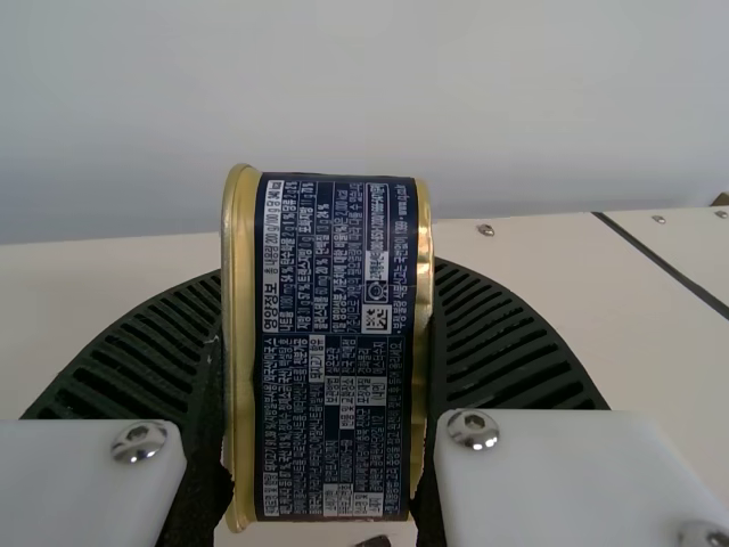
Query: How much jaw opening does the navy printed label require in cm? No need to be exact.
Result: 3 centimeters.
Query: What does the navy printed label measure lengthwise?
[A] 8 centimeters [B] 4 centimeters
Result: A
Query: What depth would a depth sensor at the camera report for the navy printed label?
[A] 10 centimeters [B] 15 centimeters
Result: A
